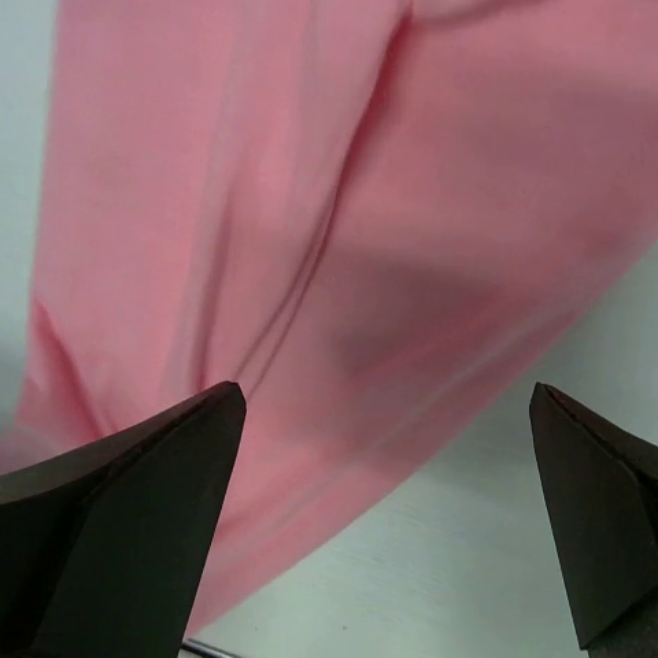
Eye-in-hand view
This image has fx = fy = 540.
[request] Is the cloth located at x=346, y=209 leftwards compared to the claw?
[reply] Yes.
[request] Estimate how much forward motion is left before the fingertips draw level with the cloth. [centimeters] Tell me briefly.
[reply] Something like 7 centimetres.
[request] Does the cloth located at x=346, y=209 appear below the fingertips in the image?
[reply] No.
